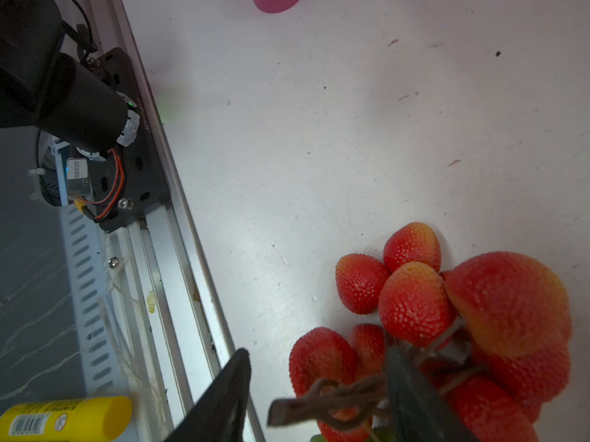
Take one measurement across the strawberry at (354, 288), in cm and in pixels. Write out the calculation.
Real size ~ 3.4 cm
Edge pixels: (347, 308), (368, 256)
Apparent size = sqrt((368 - 347)**2 + (308 - 256)**2) = 56 px
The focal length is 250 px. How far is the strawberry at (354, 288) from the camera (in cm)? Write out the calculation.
Distance = focal length * real size / apparent size = 250 * 3.4 / 56 = 15.2 cm
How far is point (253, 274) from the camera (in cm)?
20.5
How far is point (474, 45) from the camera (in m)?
0.213
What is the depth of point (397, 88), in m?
0.218
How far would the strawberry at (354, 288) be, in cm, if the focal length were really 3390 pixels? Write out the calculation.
Distance = focal length * real size / apparent size = 3390 * 3.4 / 56 = 205.8 cm
